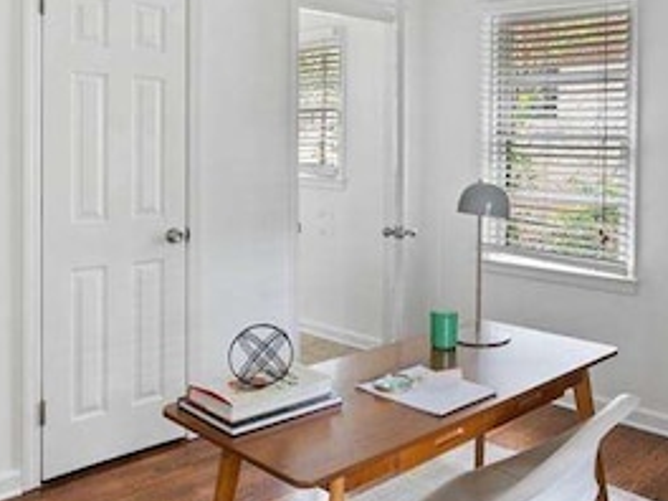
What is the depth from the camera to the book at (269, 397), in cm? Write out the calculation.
Opposite edges: (192, 403), (334, 380)
Real size across the view ≈ 33.8 cm
Apparent size = sqrt((334 - 192)^2 + (403 - 380)^2) = 144 px
Focal length ≈ 770 px
Depth = focal length * real size / apparent size = 770 * 33.8 / 144 = 180.7 cm
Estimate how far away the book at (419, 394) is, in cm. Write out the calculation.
Opposite edges: (360, 384), (493, 397)
Real size across the view ≈ 34.8 cm
Apparent size = sqrt((493 - 360)^2 + (397 - 384)^2) = 134 px
Depth = focal length * real size / apparent size = 770 * 34.8 / 134 = 200.0 cm
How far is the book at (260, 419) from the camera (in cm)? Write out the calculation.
Opposite edges: (177, 406), (341, 401)
Real size across the view ≈ 38.4 cm
Apparent size = sqrt((341 - 177)^2 + (406 - 401)^2) = 164 px
Depth = focal length * real size / apparent size = 770 * 38.4 / 164 = 180.3 cm
